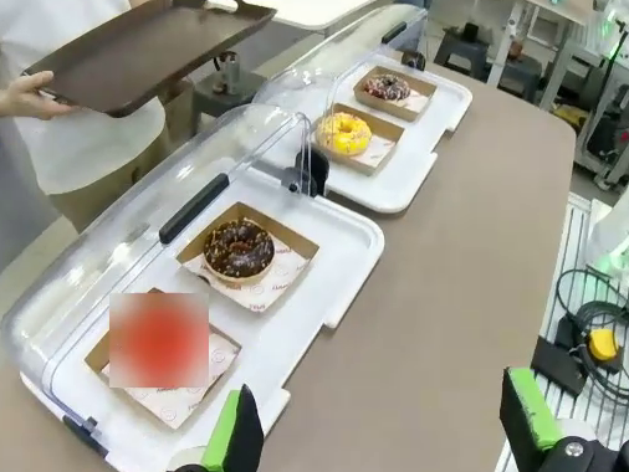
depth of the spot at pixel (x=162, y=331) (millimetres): 501
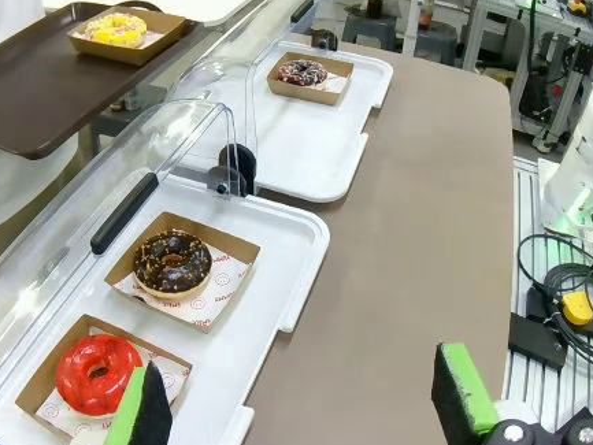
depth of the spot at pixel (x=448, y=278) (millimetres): 628
